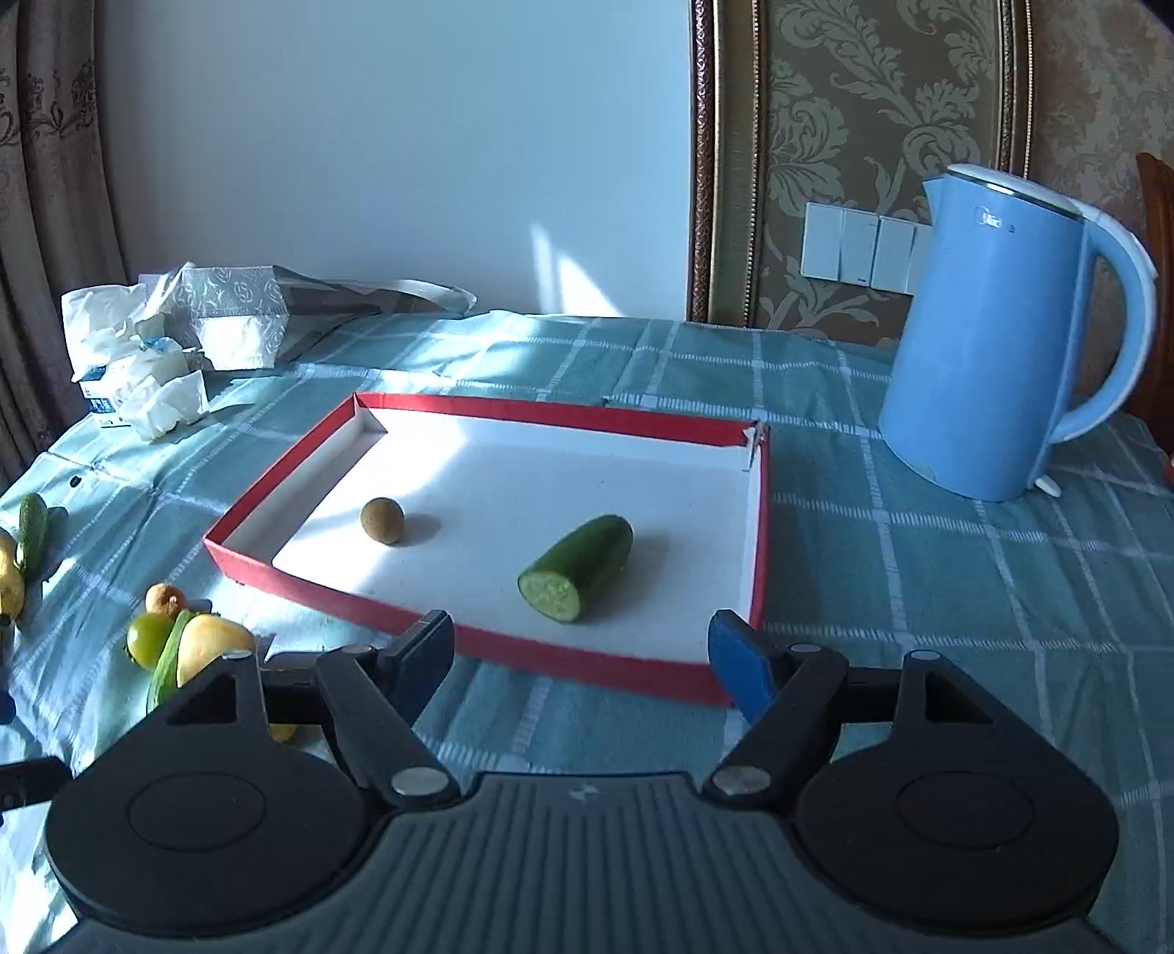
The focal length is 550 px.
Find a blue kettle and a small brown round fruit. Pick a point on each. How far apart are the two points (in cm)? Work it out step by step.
Blue kettle: pixel (1006, 338), depth: about 27.5 cm
Small brown round fruit: pixel (382, 520), depth: about 30.4 cm
Difference across the image: about 41.6 cm
Depth difference = 30.4 - 27.5 = 2.9 cm
Distance = sqrt(difference across the image^2 + depth difference^2) = sqrt(41.6^2 + 2.9^2) = 41.7 cm
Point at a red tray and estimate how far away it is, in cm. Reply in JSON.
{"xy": [470, 646], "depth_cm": 24.5}
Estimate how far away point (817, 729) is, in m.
0.07
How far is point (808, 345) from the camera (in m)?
0.52
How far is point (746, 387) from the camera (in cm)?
46.1
